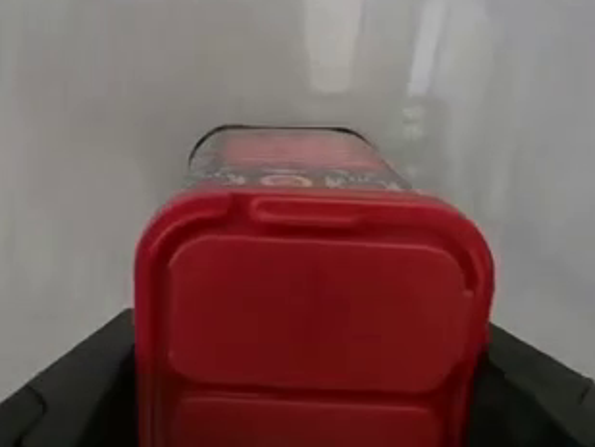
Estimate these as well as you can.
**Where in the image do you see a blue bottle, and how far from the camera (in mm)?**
There isn't a blue bottle in this view.

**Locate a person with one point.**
This image doesn't seem to have a person in it.

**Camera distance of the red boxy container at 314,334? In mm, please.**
80 millimeters

